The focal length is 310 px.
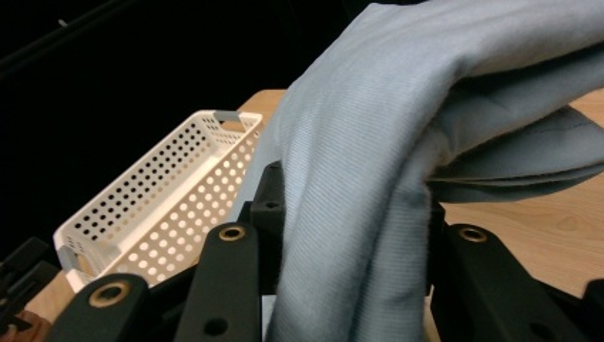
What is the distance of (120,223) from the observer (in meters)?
0.505

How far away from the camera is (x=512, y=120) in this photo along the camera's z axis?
73 mm

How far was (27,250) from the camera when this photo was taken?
0.401 m

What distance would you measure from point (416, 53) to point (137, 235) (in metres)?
0.559

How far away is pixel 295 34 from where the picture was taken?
4.717ft

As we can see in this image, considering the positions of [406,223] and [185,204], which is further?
[185,204]

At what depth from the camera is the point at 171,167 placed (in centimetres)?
55.2

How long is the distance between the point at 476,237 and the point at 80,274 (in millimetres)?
410

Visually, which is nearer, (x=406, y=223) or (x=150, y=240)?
(x=406, y=223)

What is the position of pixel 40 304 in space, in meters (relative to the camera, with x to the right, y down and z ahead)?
(-0.412, 0.211, 0.486)

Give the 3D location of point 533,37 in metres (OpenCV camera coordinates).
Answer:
(0.046, -0.027, 0.061)

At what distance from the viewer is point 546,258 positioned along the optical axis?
227mm

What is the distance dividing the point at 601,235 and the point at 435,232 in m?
0.236

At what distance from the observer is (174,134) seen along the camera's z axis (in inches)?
21.49

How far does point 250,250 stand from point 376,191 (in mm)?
30

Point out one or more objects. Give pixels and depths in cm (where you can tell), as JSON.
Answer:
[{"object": "basket", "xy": [164, 207]}, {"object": "cloth", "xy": [371, 177], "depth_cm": 5.6}]

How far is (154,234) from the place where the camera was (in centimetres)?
35.0

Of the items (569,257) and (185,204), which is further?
(185,204)
